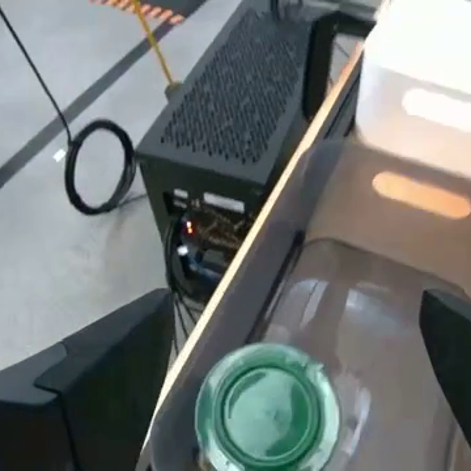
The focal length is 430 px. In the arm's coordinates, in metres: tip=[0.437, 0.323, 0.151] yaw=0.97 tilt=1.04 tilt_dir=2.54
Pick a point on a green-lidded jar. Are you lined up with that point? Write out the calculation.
Green-lidded jar: at (268, 406)
Going straight down, the gripper lands at: (291, 362)
Offset right in the picture ≈ -0.008 m
Offset up in the picture ≈ -0.014 m
Picture right, in the arm's axes = (cos(yaw), sin(yaw)) = (cos(0.97), sin(0.97)) = (0.565, 0.825)
Picture up, in the arm's axes = (-sin(yaw), cos(yaw)) = (-0.825, 0.565)
Move = offset right × picture right + offset up × picture up = -0.008 × (0.565, 0.825) + (-0.014) × (-0.825, 0.565) = (0.007, -0.015) m
New position = tip + move = (0.437, 0.323) + (0.007, -0.015) = (0.444, 0.308) m
Length of the move = √(0.007² + (-0.015)²) = 0.017 m
Lined up (within 0.02 m)? 0.017 < 0.02, so yes
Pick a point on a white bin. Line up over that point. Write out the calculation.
White bin: at (454, 106)
Going straight down, the gripper lands at: (291, 362)
Offset right in the picture ≈ 0.121 m
Offset up in the picture ≈ 0.195 m
Picture right, in the arm's axes = (cos(yaw), sin(yaw)) = (cos(0.97), sin(0.97)) = (0.565, 0.825)
Picture up, in the arm's axes = (-sin(yaw), cos(yaw)) = (-0.825, 0.565)
Move = offset right × picture right + offset up × picture up = 0.121 × (0.565, 0.825) + 0.195 × (-0.825, 0.565) = (-0.093, 0.210) m
New position = tip + move = (0.437, 0.323) + (-0.093, 0.210) = (0.344, 0.533) m
Length of the move = √((-0.093)² + 0.210²) = 0.230 m
Lined up already (within 0.02 m)? 0.230 ≥ 0.02, so no
